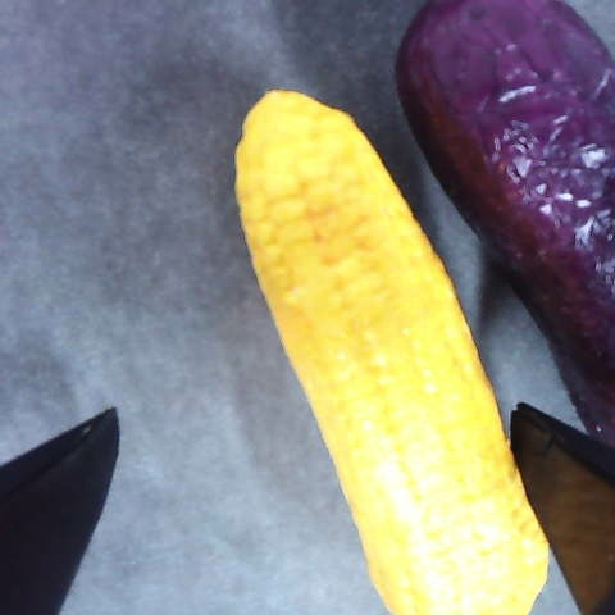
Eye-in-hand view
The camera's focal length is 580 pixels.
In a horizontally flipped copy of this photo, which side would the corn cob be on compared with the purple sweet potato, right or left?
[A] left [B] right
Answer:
B
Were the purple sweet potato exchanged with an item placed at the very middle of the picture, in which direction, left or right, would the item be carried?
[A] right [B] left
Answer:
A
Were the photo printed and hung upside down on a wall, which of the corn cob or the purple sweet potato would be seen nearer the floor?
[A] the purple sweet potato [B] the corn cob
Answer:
A
